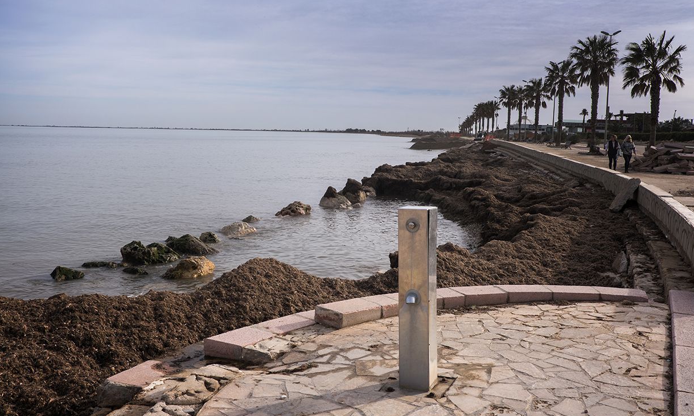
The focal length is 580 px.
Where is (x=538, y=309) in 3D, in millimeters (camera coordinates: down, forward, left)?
(1116, 6313, -2093)

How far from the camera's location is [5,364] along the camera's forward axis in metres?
5.06

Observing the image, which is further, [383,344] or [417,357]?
[383,344]

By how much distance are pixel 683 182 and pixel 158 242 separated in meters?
16.1

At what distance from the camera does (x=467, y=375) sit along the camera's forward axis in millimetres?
4498

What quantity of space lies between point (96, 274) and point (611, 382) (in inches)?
490

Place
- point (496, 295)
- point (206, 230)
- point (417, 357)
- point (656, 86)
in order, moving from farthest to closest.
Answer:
1. point (656, 86)
2. point (206, 230)
3. point (496, 295)
4. point (417, 357)

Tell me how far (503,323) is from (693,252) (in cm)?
318

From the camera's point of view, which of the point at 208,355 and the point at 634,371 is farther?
the point at 208,355

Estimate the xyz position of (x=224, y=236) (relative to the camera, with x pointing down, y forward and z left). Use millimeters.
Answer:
(948, 19146, 4068)

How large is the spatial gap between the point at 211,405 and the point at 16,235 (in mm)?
19250

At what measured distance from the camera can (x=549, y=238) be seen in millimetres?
11033

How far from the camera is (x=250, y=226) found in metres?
20.5

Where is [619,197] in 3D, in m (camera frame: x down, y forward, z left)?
(-0.26, 13.67, -6.46)

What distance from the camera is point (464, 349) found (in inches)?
202

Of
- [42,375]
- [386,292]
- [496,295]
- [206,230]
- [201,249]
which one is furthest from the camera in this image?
[206,230]

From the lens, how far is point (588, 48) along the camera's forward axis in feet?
155

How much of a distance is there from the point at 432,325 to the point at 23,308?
469 centimetres

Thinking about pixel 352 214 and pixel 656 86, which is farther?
pixel 656 86

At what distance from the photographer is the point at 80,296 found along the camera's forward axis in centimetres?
666

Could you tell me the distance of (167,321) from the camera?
6.34 m

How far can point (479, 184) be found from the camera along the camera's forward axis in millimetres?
27688

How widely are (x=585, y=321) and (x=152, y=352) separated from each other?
440 cm
